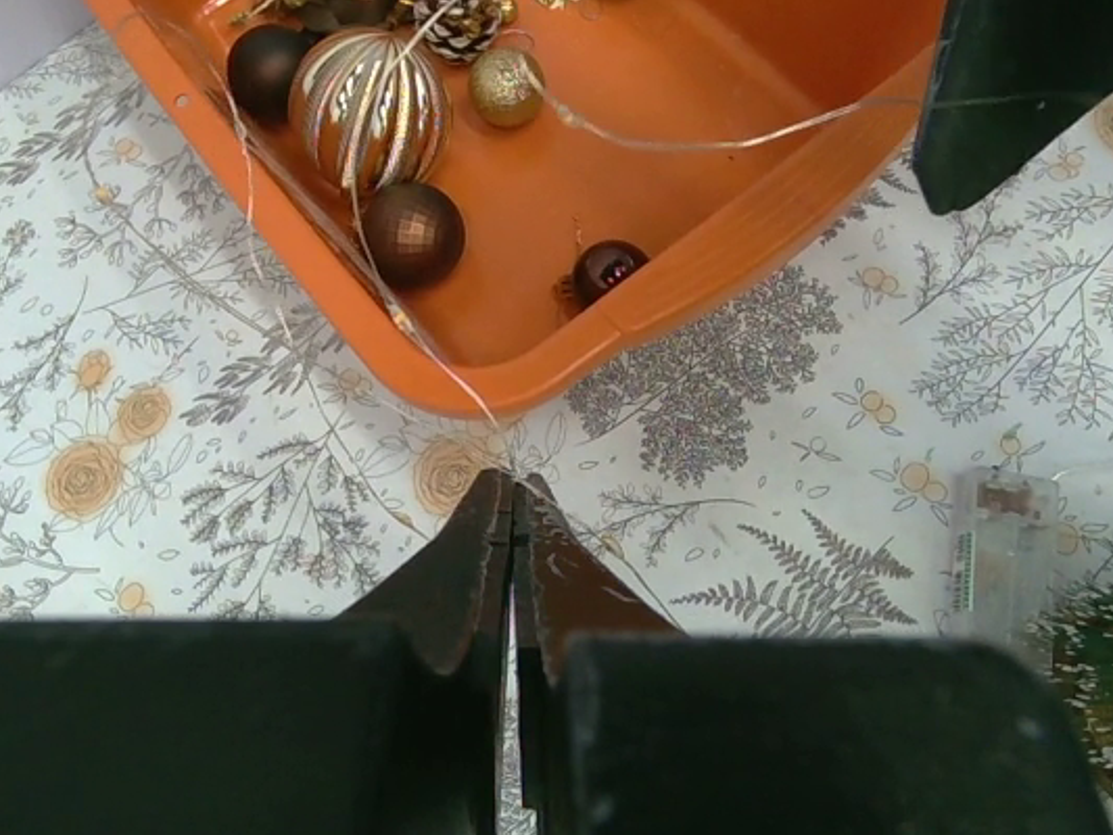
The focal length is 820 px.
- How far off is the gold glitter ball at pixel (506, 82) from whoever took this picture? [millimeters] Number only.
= 392
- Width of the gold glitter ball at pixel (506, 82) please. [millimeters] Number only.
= 34
